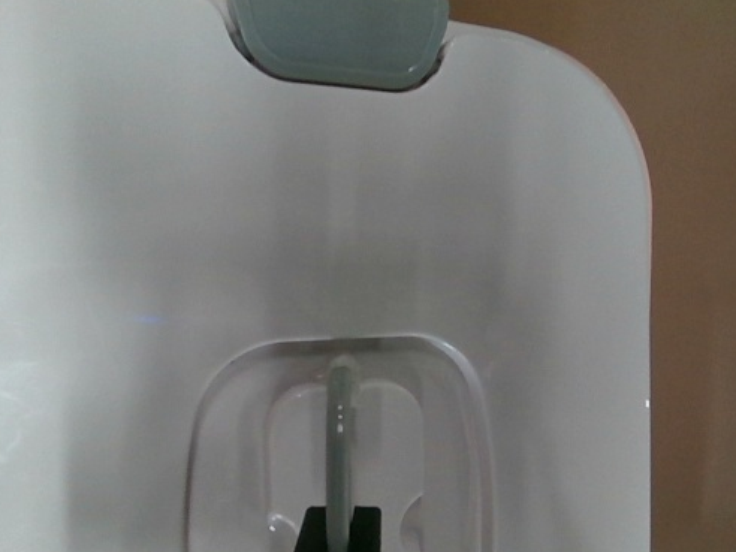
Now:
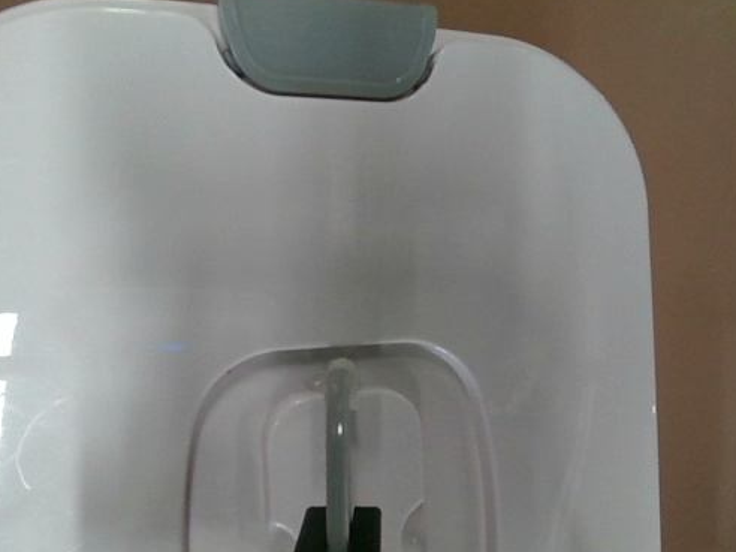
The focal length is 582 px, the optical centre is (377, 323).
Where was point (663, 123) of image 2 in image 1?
[662, 113]
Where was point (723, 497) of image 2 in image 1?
[709, 475]
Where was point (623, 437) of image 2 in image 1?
[627, 401]
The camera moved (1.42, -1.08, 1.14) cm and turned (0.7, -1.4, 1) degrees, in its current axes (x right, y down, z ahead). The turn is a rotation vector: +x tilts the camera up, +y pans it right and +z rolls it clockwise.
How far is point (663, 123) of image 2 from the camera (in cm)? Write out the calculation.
Match in image 1: (662, 113)
Lens distortion: small
Corrected for the turn = (662, 113) rotated by (-0.7, 1.4, -1) degrees = (675, 113)
Parallax in x = 675 - 663 = 12 px
Pixels from centre = 675 - 377 = 298 px
Depth = (focal length * move right - pixels from centre * move ahead) / parallax = (582 * 1.42 - 298 * 1.14) / 12 = (826.44 - 339.72) / 12 = 486.72 / 12 = 40.6 cm
